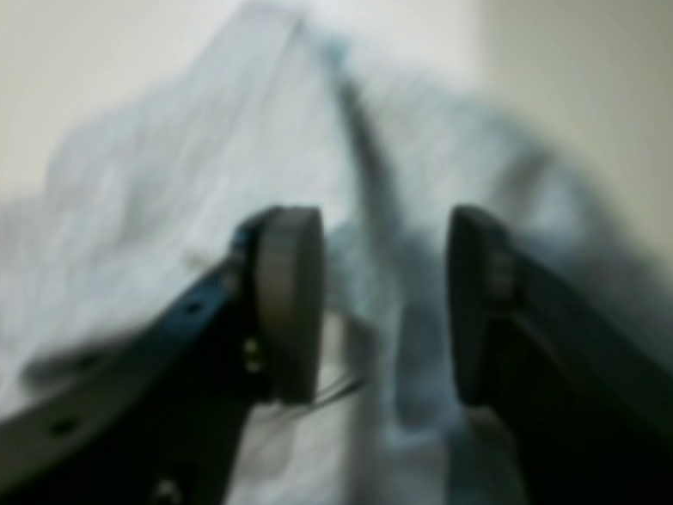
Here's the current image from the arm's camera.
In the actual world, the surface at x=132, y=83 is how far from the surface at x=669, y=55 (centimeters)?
about 22.4 centimeters
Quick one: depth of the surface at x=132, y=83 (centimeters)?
about 21.2 centimeters
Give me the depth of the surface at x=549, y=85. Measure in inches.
about 7.2 inches
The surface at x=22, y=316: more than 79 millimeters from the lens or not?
yep
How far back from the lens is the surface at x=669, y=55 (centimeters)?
about 18.2 centimeters
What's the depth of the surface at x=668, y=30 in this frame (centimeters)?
about 18.7 centimeters
